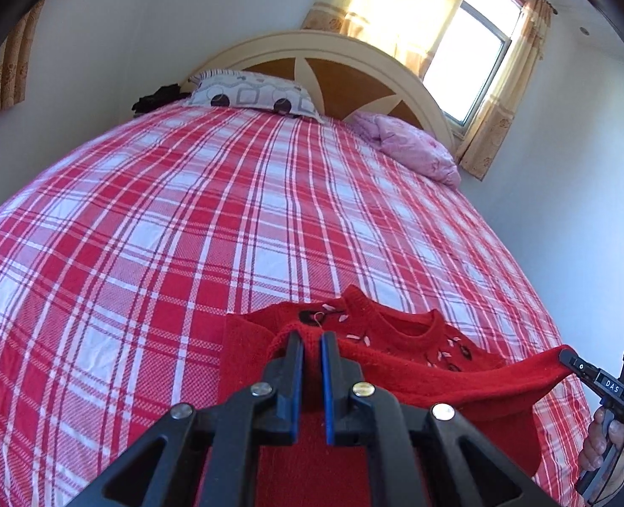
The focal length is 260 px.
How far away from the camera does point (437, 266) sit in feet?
1.599

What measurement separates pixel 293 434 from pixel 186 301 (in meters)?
0.215

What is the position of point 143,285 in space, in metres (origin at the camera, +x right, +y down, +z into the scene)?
(-0.177, 0.030, 0.229)

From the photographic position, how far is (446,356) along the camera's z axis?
299 millimetres

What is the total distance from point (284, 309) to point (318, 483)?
0.168m

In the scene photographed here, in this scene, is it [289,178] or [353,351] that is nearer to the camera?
[353,351]

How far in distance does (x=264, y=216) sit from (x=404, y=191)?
538mm

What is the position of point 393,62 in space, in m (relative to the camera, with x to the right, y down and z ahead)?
(0.470, -1.137, 1.163)

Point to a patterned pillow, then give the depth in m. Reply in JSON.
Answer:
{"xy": [252, 96], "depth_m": 0.922}

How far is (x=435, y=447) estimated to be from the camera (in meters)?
0.050

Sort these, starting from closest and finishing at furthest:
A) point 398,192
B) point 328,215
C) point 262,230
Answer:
point 262,230 < point 328,215 < point 398,192

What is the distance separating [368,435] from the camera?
2.29 inches

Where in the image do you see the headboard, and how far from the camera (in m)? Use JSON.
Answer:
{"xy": [350, 53], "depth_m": 1.146}

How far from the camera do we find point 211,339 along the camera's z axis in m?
0.217

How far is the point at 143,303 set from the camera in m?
0.216

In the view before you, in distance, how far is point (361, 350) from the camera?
0.129 m

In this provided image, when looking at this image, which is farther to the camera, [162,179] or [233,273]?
[162,179]

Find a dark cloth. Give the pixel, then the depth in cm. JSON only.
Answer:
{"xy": [157, 98], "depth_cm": 105.4}

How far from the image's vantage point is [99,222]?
0.257m

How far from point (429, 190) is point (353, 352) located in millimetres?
973

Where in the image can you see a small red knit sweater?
(404,358)
